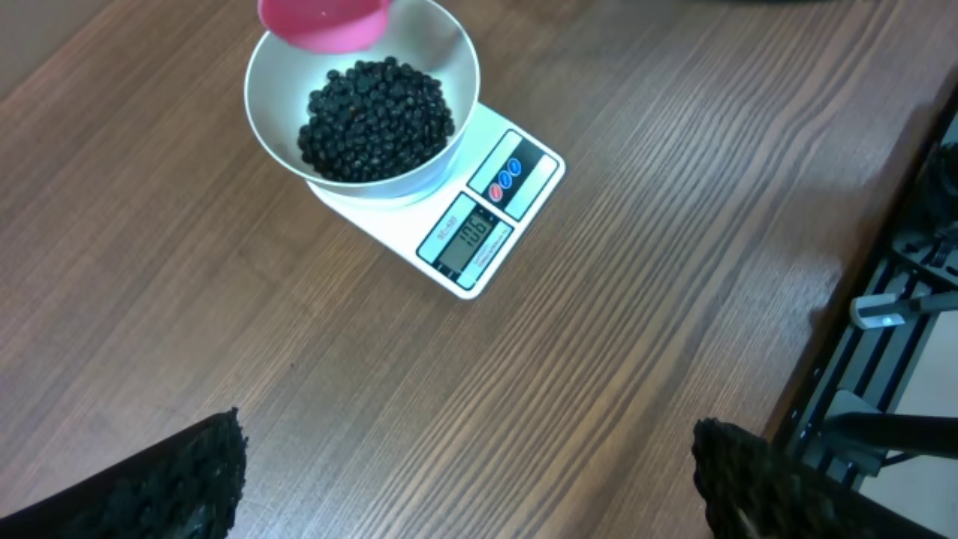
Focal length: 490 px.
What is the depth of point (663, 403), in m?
0.393
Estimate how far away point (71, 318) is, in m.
0.402
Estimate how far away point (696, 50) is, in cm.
47.4
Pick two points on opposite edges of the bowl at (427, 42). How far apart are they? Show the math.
True span: about 16.2 cm
Edges: (256, 134), (479, 80)
Apparent span = sqrt((479 - 256)^2 + (134 - 80)^2) = 229 px
